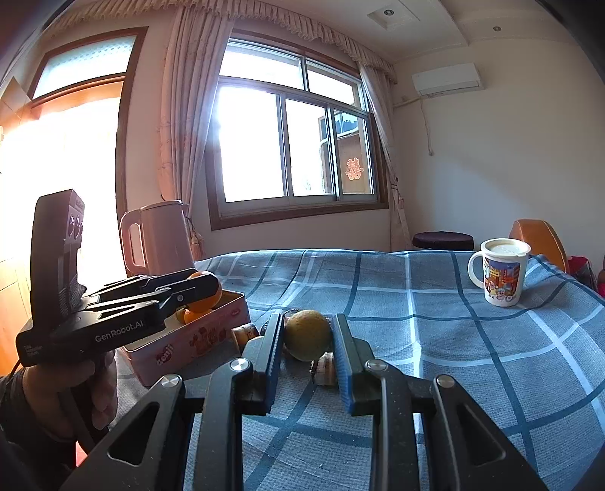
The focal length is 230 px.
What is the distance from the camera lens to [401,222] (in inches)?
89.81

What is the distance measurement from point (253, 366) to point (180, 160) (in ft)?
4.090

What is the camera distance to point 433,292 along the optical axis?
369 millimetres

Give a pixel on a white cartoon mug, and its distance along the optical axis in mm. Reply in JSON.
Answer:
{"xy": [501, 276], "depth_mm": 265}

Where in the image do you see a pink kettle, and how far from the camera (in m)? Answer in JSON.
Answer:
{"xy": [159, 238], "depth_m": 0.484}

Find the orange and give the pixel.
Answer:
(207, 302)

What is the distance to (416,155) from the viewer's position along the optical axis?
2183mm

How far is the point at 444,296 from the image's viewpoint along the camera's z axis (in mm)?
354

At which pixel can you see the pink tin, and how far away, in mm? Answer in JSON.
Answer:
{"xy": [189, 340], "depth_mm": 246}

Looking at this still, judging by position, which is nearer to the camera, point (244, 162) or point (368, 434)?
point (368, 434)

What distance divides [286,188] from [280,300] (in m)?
1.356

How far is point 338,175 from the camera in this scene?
192.2 cm

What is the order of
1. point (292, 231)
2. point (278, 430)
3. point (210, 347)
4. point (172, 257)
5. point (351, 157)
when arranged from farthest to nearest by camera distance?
1. point (351, 157)
2. point (292, 231)
3. point (172, 257)
4. point (210, 347)
5. point (278, 430)

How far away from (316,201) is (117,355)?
173.9 centimetres

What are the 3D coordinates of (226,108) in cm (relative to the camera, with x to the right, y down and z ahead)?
(-53.2, -102.1, 125.2)

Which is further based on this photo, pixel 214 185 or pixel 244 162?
pixel 244 162

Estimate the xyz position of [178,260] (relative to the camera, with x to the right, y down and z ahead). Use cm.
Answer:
(-31.6, 0.1, 51.7)

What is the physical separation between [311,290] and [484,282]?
32.7 cm

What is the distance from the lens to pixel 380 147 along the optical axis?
2.166 m

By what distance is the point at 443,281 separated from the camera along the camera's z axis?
15.04 inches

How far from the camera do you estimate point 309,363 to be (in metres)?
0.239
